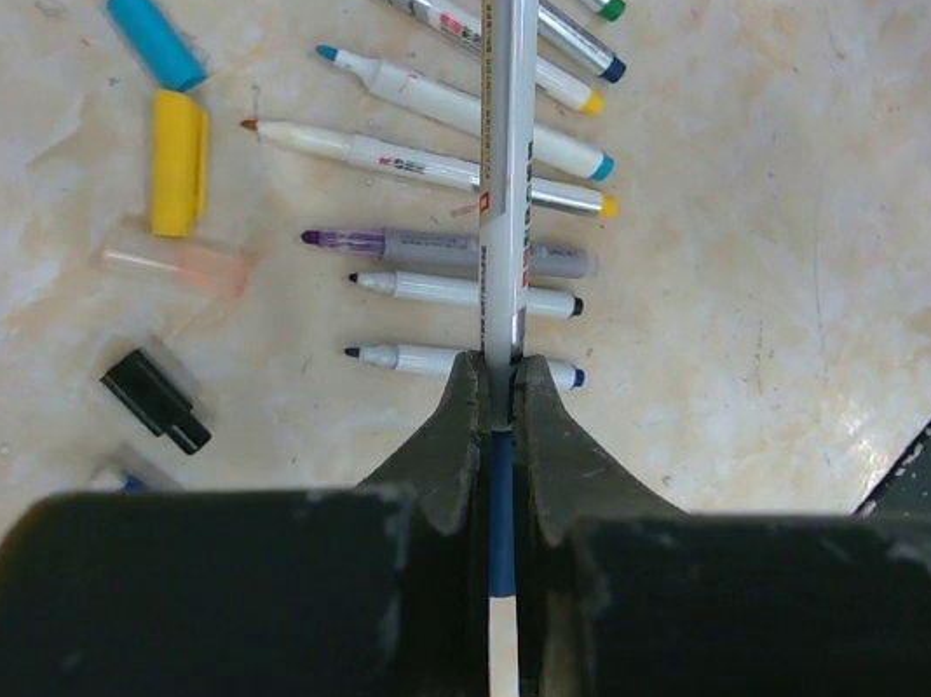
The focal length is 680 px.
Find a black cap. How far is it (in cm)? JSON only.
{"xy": [136, 382], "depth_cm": 19.0}
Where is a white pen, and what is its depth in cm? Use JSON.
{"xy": [403, 86], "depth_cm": 22.2}
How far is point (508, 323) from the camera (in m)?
0.14
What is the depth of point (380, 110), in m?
0.23
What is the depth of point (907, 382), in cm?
33.4
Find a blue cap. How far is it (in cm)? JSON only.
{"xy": [136, 14], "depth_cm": 19.1}
